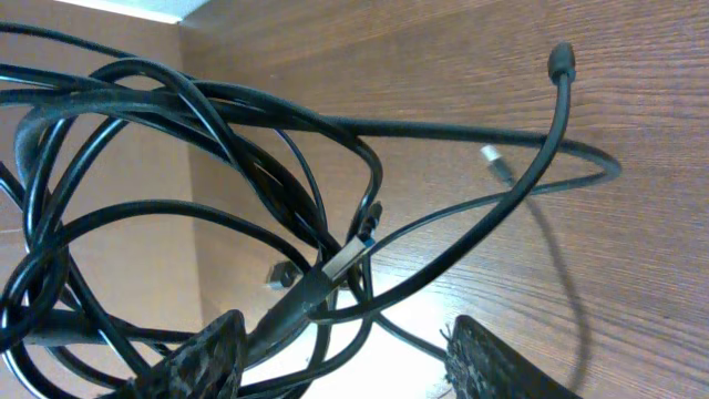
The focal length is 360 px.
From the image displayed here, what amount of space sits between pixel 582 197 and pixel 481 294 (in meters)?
0.126

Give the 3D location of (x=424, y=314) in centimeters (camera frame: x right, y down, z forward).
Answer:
(8.0, 12.6, 39.2)

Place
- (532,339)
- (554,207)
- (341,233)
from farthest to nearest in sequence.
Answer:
(341,233) > (532,339) > (554,207)

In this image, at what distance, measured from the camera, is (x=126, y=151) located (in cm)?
76.1

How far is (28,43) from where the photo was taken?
0.638 meters

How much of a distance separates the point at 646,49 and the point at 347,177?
1.009 feet

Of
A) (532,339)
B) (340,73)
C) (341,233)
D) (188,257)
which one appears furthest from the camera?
(188,257)

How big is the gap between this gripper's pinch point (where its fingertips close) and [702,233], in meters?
0.258

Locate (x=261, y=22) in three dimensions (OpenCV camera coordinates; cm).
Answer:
(-13.9, -27.4, 55.7)

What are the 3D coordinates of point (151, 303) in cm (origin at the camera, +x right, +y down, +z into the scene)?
(-46.0, 24.0, 82.1)

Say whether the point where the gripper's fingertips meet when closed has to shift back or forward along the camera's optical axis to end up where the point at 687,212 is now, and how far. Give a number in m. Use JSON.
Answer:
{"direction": "forward", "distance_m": 0.134}

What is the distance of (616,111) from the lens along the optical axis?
0.249 metres

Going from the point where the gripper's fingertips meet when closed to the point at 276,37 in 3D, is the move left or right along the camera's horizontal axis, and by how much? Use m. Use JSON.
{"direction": "left", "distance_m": 0.111}

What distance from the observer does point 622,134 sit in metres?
0.248

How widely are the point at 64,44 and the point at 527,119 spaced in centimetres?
81.4

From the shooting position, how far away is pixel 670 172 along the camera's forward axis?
0.763ft

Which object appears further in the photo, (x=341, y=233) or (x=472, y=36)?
(x=341, y=233)

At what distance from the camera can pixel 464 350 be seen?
0.083 metres

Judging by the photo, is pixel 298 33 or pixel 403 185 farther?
pixel 298 33

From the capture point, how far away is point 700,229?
0.740 feet

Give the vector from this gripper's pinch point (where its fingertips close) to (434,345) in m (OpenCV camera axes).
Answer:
(0.090, 0.123, 0.292)

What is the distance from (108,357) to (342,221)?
2.145 feet

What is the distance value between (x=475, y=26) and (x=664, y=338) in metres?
0.278

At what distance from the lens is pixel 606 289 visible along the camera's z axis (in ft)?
0.872

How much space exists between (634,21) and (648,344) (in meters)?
0.222

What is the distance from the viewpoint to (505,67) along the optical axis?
30.0 centimetres

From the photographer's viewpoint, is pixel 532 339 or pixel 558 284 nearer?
pixel 558 284
